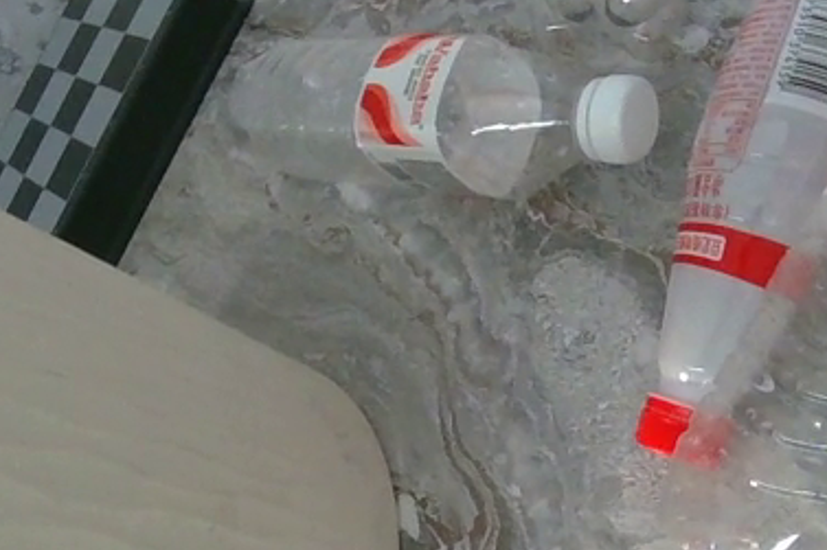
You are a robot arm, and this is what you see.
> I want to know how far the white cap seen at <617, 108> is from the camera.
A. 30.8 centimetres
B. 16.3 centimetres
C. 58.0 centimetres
A
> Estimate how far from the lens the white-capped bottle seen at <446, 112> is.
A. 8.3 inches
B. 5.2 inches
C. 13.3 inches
C
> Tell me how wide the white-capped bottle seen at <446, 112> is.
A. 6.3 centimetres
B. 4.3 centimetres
A
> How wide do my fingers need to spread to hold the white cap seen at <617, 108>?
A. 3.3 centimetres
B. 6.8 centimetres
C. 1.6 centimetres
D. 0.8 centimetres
A
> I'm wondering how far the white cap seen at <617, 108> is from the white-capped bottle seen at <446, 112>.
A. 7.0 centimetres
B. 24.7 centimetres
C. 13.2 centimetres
A
